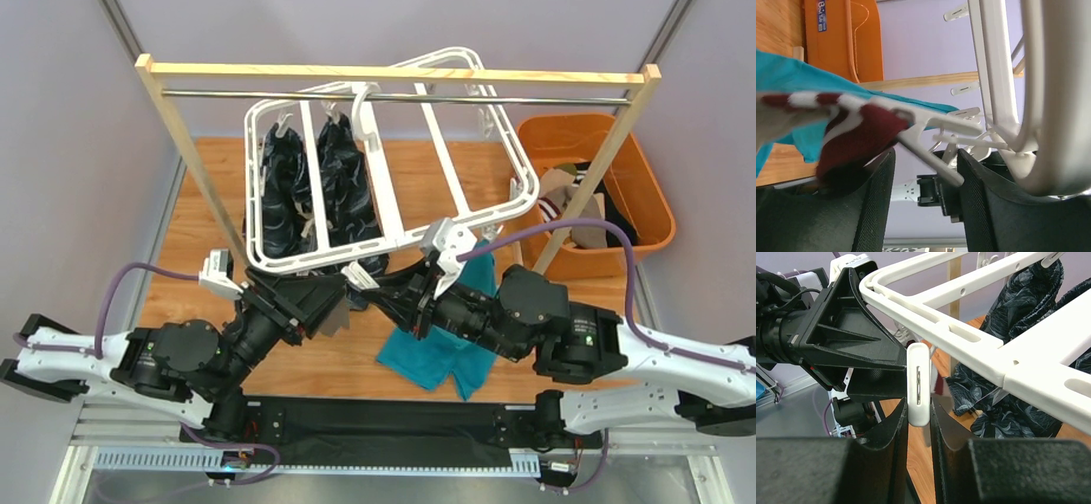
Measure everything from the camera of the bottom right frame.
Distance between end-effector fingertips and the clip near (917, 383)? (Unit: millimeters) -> 29 mm
